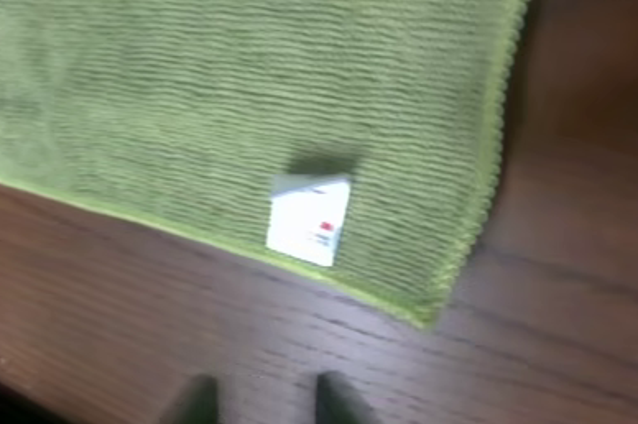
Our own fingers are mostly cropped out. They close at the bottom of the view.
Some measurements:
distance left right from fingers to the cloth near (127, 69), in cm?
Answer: 4.3 cm to the left
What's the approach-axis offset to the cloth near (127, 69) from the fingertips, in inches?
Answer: Approx. 4.1 in
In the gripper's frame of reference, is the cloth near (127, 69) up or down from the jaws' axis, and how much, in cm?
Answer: 4.3 cm up
